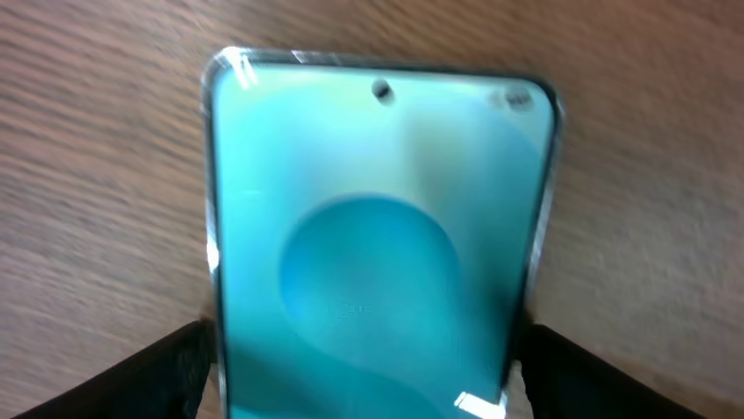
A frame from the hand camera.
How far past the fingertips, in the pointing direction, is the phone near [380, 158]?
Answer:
0.006 m.
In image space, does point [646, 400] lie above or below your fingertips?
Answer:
Below.
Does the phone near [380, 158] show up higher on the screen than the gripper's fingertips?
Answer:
Yes.
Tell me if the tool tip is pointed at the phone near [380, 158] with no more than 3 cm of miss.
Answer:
No.
